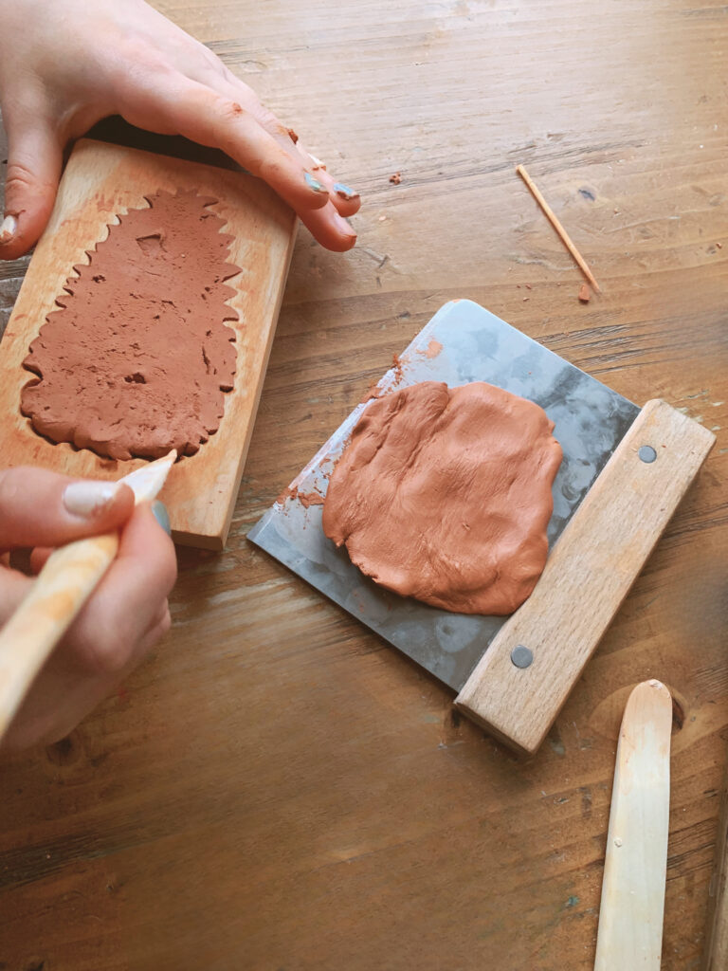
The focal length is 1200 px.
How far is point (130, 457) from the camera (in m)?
0.442
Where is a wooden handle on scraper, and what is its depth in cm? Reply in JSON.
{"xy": [583, 577], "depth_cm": 45.3}
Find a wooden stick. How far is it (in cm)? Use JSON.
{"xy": [558, 229], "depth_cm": 53.4}
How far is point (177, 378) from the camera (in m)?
0.453
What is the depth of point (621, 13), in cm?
59.2
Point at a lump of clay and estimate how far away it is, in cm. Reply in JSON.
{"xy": [140, 338], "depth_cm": 45.5}
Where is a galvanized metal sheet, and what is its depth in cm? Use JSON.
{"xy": [452, 364], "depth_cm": 49.1}
